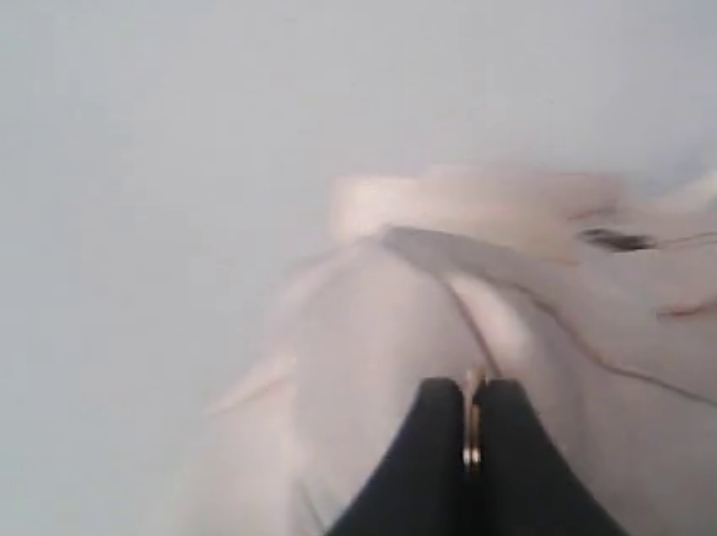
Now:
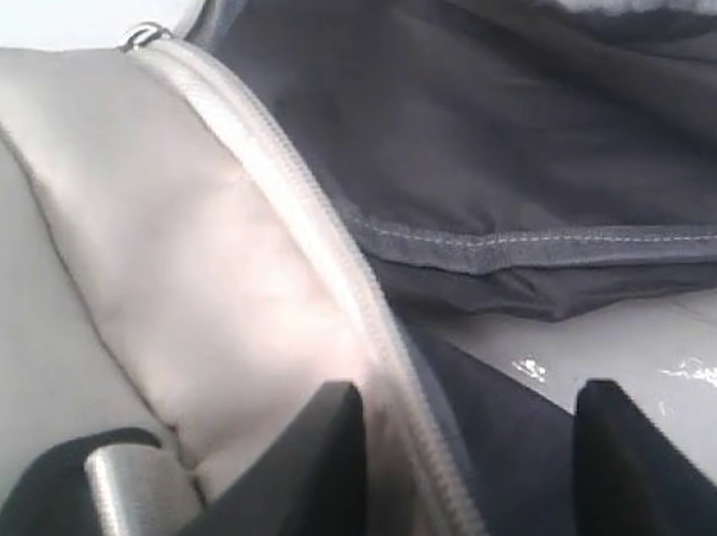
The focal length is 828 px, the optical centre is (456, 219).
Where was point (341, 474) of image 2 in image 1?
on the gripper
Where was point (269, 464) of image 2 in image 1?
on the gripper
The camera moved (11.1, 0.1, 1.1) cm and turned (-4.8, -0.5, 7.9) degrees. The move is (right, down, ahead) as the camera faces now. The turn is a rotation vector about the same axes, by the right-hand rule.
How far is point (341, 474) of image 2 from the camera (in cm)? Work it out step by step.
Same point in image 1: it moves with the camera, so can't triangulate
Depth ≈ 10.0 cm
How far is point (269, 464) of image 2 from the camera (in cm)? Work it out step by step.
Same point in image 1: it moves with the camera, so can't triangulate
Depth ≈ 9.1 cm
